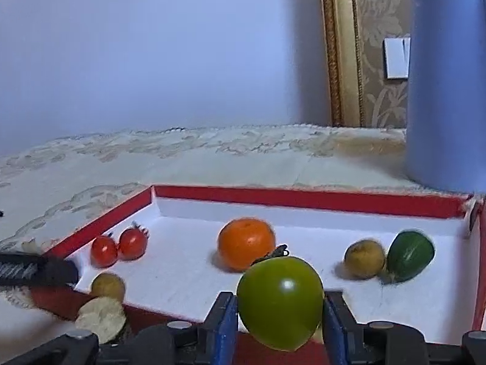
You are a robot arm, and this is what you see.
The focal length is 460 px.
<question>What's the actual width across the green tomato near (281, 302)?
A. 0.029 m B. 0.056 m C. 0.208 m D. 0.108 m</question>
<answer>A</answer>
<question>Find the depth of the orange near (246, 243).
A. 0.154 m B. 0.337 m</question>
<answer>B</answer>
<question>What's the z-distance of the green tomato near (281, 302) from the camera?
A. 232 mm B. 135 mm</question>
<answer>B</answer>
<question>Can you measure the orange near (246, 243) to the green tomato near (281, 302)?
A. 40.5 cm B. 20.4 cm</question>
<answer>B</answer>
